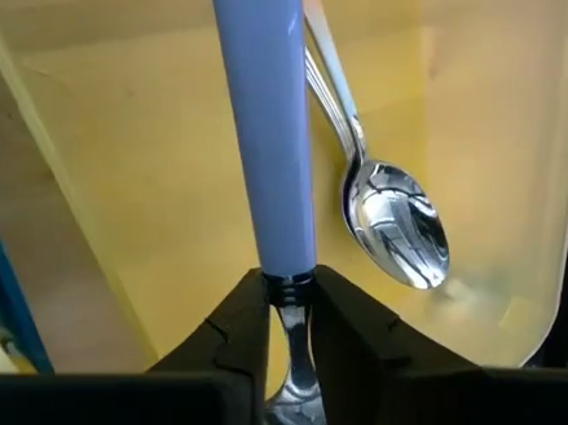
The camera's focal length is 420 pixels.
What distance separates the surface at (366, 76) from the camera?
1. 35.8 cm
2. 69.3 cm
3. 18.5 cm
Answer: 3
How much distance separates the camera from the surface at (32, 260)?
1. 2.9 cm
2. 6.0 cm
3. 25.7 cm
4. 12.4 cm
Answer: 4
From the camera's point of view, which is nearer: the surface at (379, 136) or the surface at (331, 84)?
1. the surface at (331, 84)
2. the surface at (379, 136)
Answer: 1
Does the surface at (82, 416) appear deeper in the image than the surface at (17, 224)?
1. No
2. Yes
Answer: 1
Guess how far the surface at (525, 193) is from the lens.
1. 54.0 cm
2. 31.4 cm
Answer: 2
